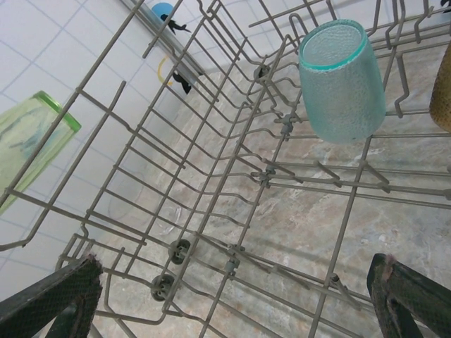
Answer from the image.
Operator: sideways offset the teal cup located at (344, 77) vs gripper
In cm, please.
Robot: right by 8.8
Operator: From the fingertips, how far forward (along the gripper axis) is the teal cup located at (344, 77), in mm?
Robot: 160
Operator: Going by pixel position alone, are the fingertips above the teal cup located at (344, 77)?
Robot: no
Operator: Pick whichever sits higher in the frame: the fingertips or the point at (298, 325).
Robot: the fingertips
